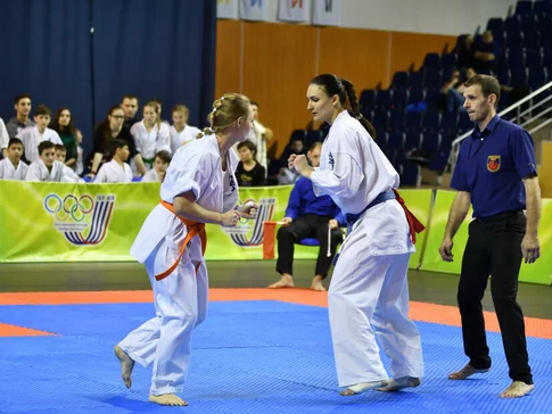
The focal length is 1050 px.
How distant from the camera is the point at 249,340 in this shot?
23.5ft

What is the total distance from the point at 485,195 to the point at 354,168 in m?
0.80

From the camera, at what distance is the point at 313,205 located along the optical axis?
10736 mm

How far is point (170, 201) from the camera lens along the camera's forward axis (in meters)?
5.17

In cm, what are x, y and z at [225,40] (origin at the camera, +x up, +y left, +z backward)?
(335, 101, -2109)

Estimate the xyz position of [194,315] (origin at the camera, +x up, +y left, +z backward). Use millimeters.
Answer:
(-527, 397, -5086)

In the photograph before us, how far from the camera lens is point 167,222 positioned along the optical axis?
16.9 feet

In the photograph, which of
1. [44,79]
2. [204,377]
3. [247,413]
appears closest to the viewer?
[247,413]

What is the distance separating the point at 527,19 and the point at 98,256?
38.5 ft

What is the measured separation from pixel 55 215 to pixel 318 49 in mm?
11287

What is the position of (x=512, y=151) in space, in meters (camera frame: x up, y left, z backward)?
(0.29, -1.24, -5.53)

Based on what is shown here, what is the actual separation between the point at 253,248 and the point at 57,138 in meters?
2.81

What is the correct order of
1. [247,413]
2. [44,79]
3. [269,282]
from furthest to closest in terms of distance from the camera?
1. [44,79]
2. [269,282]
3. [247,413]

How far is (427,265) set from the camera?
41.4 feet

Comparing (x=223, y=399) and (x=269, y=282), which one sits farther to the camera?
(x=269, y=282)

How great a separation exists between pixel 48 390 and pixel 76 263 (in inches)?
270

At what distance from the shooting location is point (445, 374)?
6068 millimetres

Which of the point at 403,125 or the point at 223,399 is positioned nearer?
the point at 223,399

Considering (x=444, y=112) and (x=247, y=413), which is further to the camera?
(x=444, y=112)

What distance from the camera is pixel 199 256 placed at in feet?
17.1

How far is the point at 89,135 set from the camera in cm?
1872

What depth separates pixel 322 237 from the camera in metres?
10.5

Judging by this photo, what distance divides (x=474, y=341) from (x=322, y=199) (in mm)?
4912
